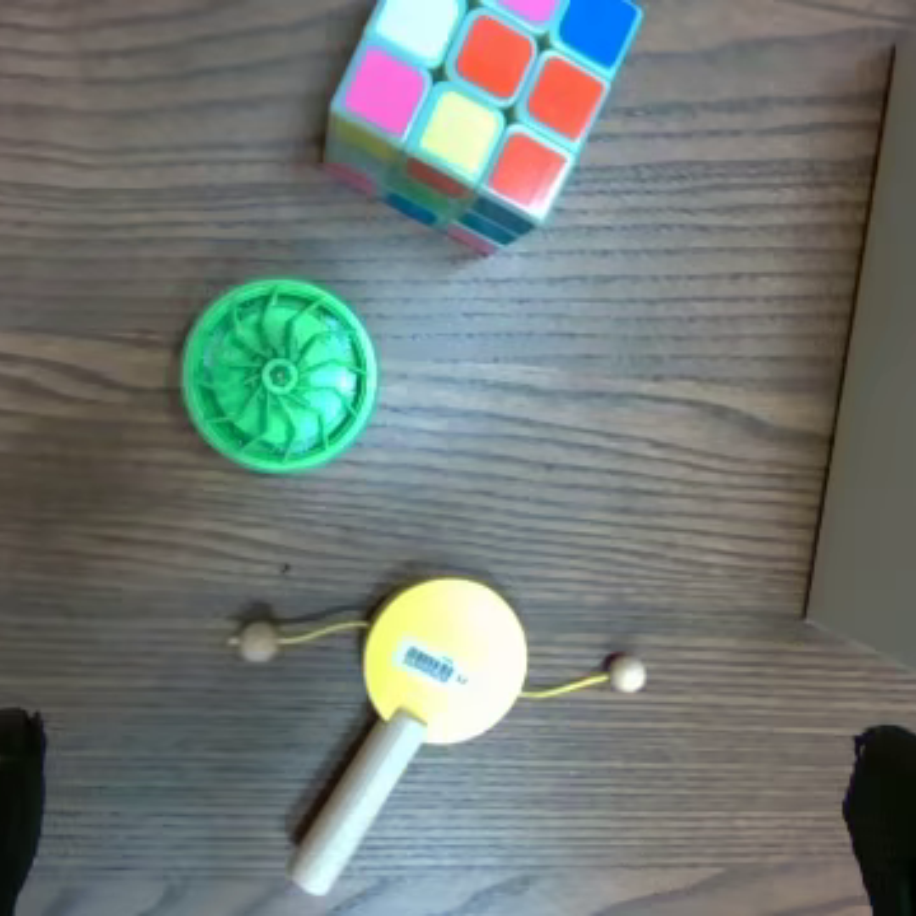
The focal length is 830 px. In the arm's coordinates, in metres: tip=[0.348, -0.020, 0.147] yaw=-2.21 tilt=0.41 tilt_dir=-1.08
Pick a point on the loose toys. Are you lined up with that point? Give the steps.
Loose toys: at (446, 665)
Where the gripper would land: (352, 530)
Gap right in the picture ≈ 0.027 m
Gap up in the picture ≈ -0.040 m
Picture right, in the arm's axes = (cos(yaw), sin(yaw)) = (cos(-2.21), sin(-2.21)) = (-0.597, -0.803)
Picture up, in the arm's axes = (-sin(yaw), cos(yaw)) = (0.803, -0.597)
Move = gap right · picture right + gap up · picture up = 0.027 · (-0.597, -0.803) + (-0.040) · (0.803, -0.597) = (-0.048, 0.002) m
Goal = tip + move = (0.348, -0.020) + (-0.048, 0.002) = (0.300, -0.018) m
Distance to move = √((-0.048)² + 0.002²) = 0.048 m
Lined up (within 0.02 m)? 0.048 ≥ 0.02, so no
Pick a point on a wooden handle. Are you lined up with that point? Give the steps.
Wooden handle: at (362, 802)
Where the gripper would land: (352, 530)
Gap right in the picture ≈ 0.001 m
Gap up in the picture ≈ -0.079 m
Picture right, in the arm's axes = (cos(yaw), sin(yaw)) = (cos(-2.21), sin(-2.21)) = (-0.597, -0.803)
Picture up, in the arm's axes = (-sin(yaw), cos(yaw)) = (0.803, -0.597)
Move = gap right · picture right + gap up · picture up = 0.001 · (-0.597, -0.803) + (-0.079) · (0.803, -0.597) = (-0.064, 0.046) m
Goal = tip + move = (0.348, -0.020) + (-0.064, 0.046) = (0.284, 0.026) m
Distance to move = √((-0.064)² + 0.046²) = 0.079 m
Lined up (within 0.02 m)? 0.079 ≥ 0.02, so no
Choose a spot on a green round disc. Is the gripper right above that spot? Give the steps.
Green round disc: at (278, 377)
Where the gripper would land: (352, 530)
Gap right in the picture ≈ -0.021 m
Gap up in the picture ≈ 0.045 m
Picture right, in the arm's axes = (cos(yaw), sin(yaw)) = (cos(-2.21), sin(-2.21)) = (-0.597, -0.803)
Picture up, in the arm's axes = (-sin(yaw), cos(yaw)) = (0.803, -0.597)
Move = gap right · picture right + gap up · picture up = -0.021 · (-0.597, -0.803) + 0.045 · (0.803, -0.597) = (0.049, -0.010) m
Goal = tip + move = (0.348, -0.020) + (0.049, -0.010) = (0.397, -0.030) m
Distance to move = √(0.049² + (-0.010)²) = 0.050 m
Lined up (within 0.02 m)? 0.050 ≥ 0.02, so no
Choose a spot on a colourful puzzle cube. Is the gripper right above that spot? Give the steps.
Colourful puzzle cube: at (484, 103)
Where the gripper would land: (352, 530)
Gap right in the picture ≈ 0.026 m
Gap up in the picture ≈ 0.106 m
Picture right, in the arm's axes = (cos(yaw), sin(yaw)) = (cos(-2.21), sin(-2.21)) = (-0.597, -0.803)
Picture up, in the arm's axes = (-sin(yaw), cos(yaw)) = (0.803, -0.597)
Move = gap right · picture right + gap up · picture up = 0.026 · (-0.597, -0.803) + 0.106 · (0.803, -0.597) = (0.070, -0.084) m
Goal = tip + move = (0.348, -0.020) + (0.070, -0.084) = (0.418, -0.104) m
Distance to move = √(0.070² + (-0.084)²) = 0.109 m
Lined up (within 0.02 m)? 0.109 ≥ 0.02, so no
